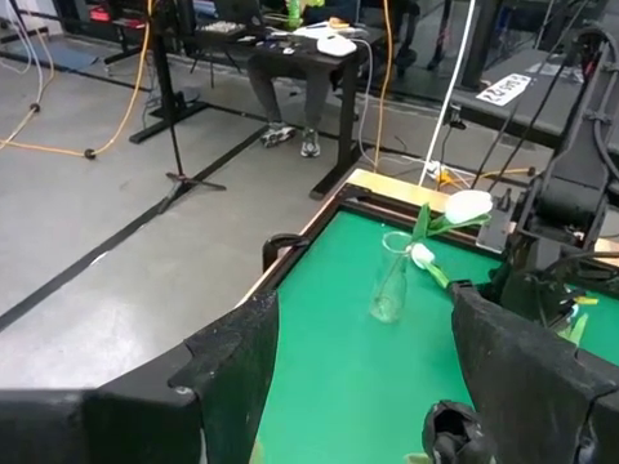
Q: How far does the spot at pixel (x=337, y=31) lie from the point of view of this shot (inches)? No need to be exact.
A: Looks like 85 inches.
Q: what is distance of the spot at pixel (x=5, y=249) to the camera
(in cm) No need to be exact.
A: Around 197 centimeters.
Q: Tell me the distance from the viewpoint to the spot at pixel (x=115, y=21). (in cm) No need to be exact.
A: Depth: 223 centimeters.
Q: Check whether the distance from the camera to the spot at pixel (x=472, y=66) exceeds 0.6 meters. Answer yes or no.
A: yes
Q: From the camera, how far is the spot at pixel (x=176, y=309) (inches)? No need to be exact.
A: I'd estimate 67 inches.
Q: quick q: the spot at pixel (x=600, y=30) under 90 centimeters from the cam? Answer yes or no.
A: yes
